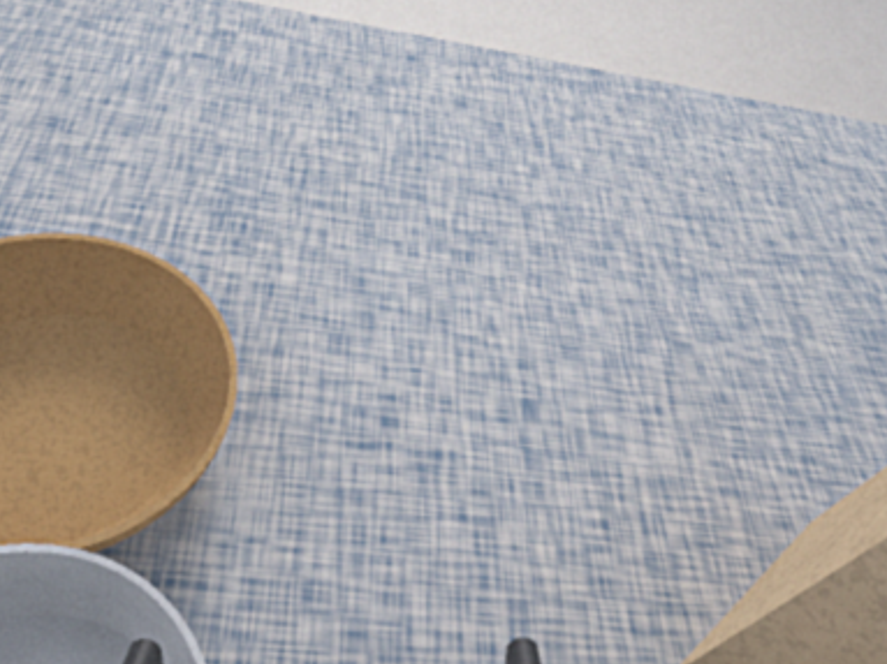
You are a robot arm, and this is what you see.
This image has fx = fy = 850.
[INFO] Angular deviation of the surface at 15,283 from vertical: 28°
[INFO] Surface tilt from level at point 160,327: 55°
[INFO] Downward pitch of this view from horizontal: 50°
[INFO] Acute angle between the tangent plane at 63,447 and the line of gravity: 90°
